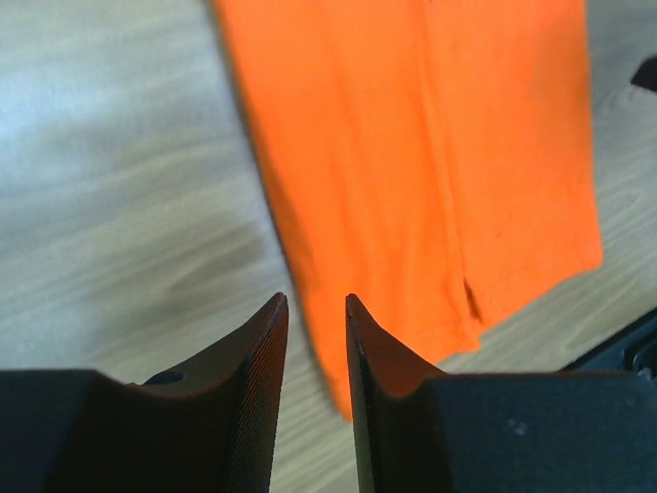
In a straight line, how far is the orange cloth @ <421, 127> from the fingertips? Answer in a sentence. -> The fingertips are 4.4 inches from the orange cloth @ <421, 127>.
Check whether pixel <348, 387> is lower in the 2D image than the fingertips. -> Yes.
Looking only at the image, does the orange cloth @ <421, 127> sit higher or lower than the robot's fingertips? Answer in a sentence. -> In the image, the orange cloth @ <421, 127> appears higher than the robot's fingertips.
